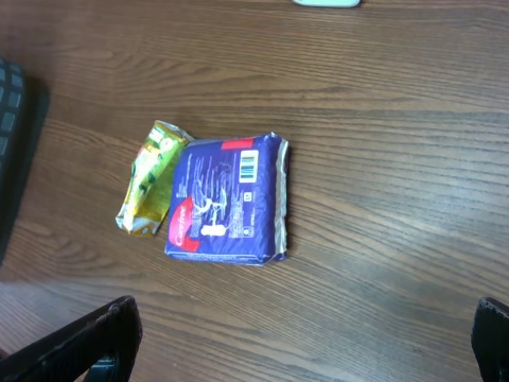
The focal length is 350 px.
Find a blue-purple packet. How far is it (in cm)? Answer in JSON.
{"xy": [228, 200], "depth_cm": 34.0}
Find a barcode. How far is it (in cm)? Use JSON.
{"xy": [249, 154], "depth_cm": 34.2}
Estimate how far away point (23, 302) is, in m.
0.51
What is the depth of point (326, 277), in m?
0.36
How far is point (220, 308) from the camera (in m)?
0.40
